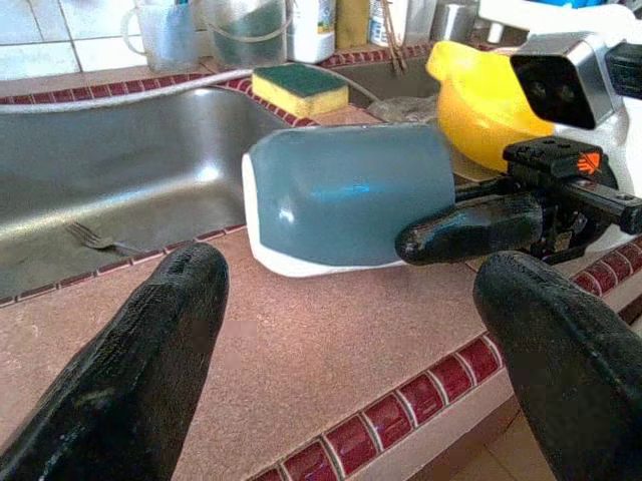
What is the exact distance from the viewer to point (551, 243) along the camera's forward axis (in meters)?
0.20

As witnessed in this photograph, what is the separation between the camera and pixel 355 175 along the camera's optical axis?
0.18 meters

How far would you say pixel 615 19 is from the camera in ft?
0.53

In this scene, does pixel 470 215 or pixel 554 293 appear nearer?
pixel 554 293

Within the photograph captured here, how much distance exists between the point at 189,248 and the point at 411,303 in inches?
6.14

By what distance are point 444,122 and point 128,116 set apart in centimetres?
37.9

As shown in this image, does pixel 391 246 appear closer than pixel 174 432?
No

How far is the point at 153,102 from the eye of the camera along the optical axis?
493mm

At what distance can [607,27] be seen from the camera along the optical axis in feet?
0.53

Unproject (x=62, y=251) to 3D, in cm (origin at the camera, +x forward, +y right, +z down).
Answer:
(47.9, -31.2, 1.6)

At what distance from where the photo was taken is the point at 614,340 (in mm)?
66

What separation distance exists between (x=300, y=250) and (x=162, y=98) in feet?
1.32

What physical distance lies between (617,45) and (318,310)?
0.18 meters

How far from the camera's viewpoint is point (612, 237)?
220 mm

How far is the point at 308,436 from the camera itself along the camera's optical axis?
0.544ft

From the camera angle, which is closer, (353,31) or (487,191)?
(487,191)

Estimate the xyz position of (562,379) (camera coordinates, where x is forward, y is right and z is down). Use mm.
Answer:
(71, 42, 25)

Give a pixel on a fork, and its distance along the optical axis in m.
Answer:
(95,237), 0.500 m
